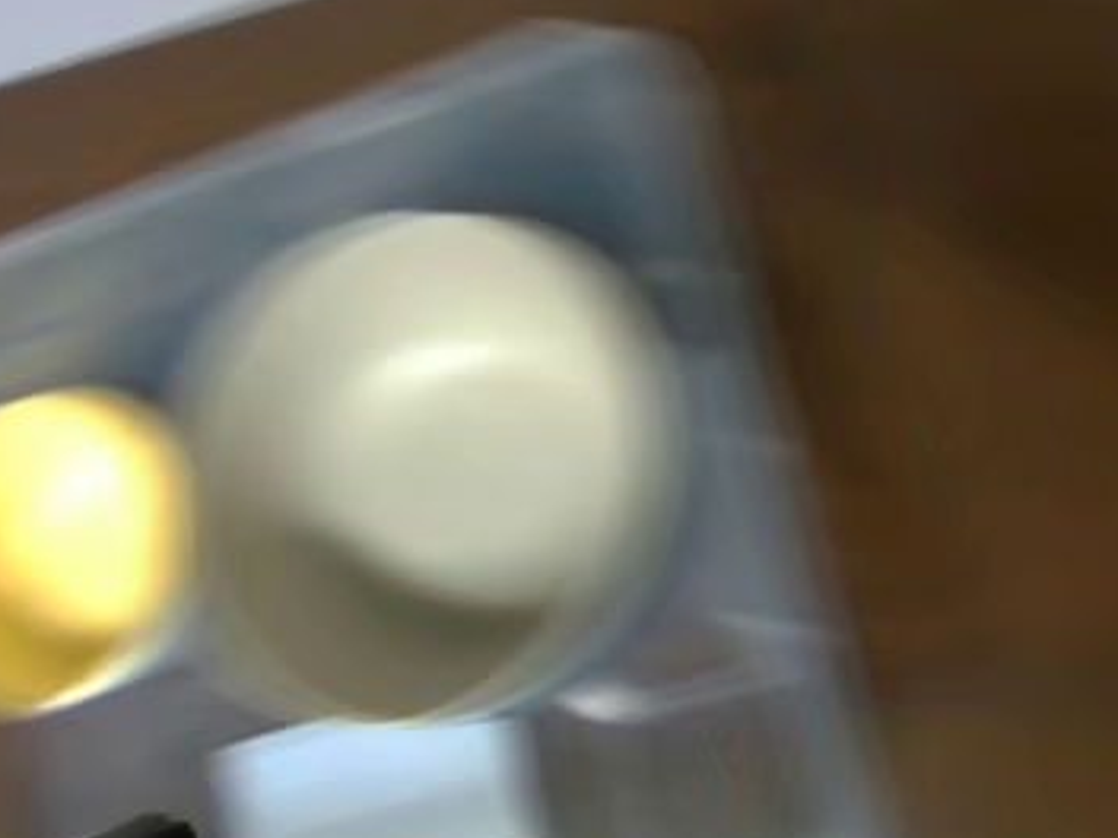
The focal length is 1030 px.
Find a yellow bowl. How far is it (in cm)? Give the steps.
Position in the image: (33, 557)
Endpoints: (12, 400), (55, 702)
Span in pixels = √((55 - 12)² + (702 - 400)²) = 305 px
Actual span ≈ 11.5 cm
Distance = focal length × actual span / span in pixels = 1030 × 11.5 / 305 = 38.8 cm
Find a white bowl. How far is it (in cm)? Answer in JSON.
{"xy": [433, 423], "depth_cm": 39.1}
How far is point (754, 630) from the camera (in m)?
0.392
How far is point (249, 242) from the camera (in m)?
0.326
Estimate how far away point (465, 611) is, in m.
0.397
